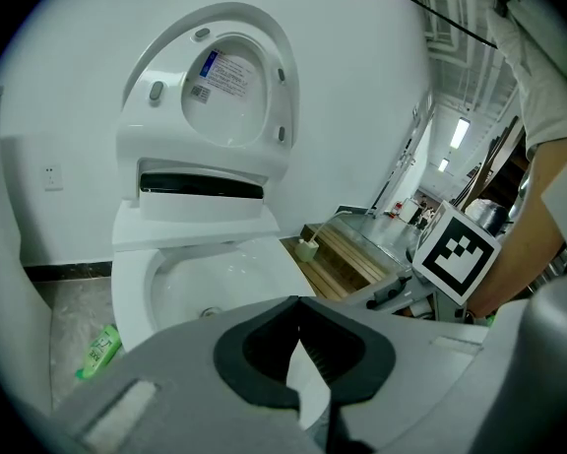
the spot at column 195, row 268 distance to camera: 384 millimetres.
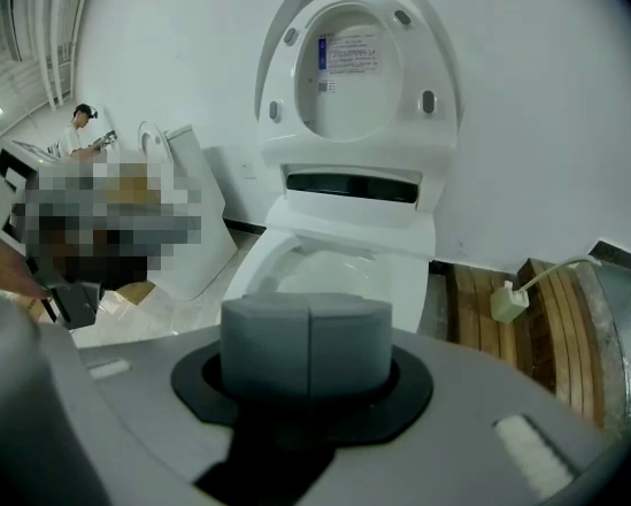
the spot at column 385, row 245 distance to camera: 351 millimetres.
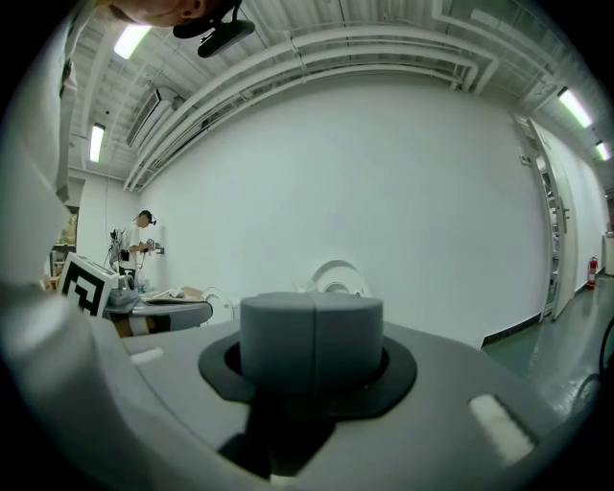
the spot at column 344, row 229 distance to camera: 847 millimetres.
